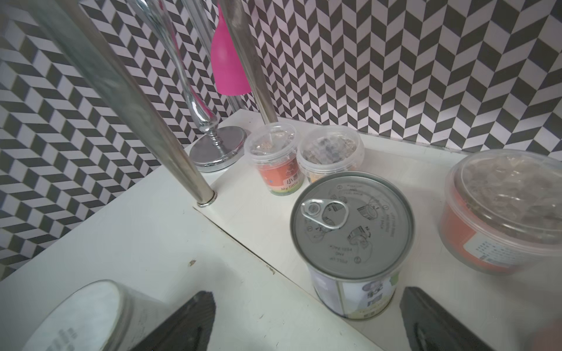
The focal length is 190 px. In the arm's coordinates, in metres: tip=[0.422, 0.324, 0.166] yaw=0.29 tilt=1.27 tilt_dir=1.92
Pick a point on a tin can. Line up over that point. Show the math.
Tin can: at (350, 224)
Spot straight below the gripper: (327, 349)
Error right in the image: about 0.032 m
Error up in the image: about 0.041 m
Image right, in the arm's axes = (cos(yaw), sin(yaw)) = (cos(0.29), sin(0.29)) = (0.958, 0.286)
Image up, in the arm's axes = (-sin(yaw), cos(yaw)) = (-0.286, 0.958)
Move = error right * image right + error up * image up = 0.032 * (0.958, 0.286) + 0.041 * (-0.286, 0.958) = (0.019, 0.048) m
Target = tip + move = (0.422, 0.324) + (0.019, 0.048) = (0.441, 0.372) m
Length of the move = sqrt(0.019^2 + 0.048^2) = 0.052 m
Lined up to begin with (within 0.02 m)? 0.052 >= 0.02, so no
